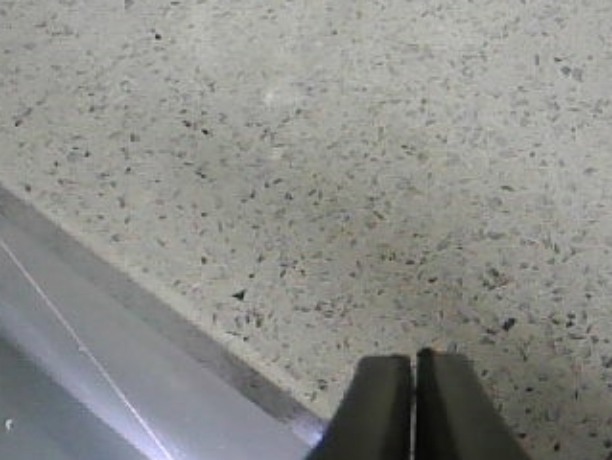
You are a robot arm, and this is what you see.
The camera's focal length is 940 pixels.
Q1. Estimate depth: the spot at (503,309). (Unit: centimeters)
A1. Roughly 22.7 cm.

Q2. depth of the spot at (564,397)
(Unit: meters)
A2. Roughly 0.214 m.

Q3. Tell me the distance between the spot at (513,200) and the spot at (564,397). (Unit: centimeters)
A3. Roughly 5.5 cm.

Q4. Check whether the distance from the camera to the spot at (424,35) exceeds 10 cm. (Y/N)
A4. Y.

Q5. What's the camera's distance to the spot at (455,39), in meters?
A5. Roughly 0.273 m.

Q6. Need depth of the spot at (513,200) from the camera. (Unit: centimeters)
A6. Roughly 24.2 cm.

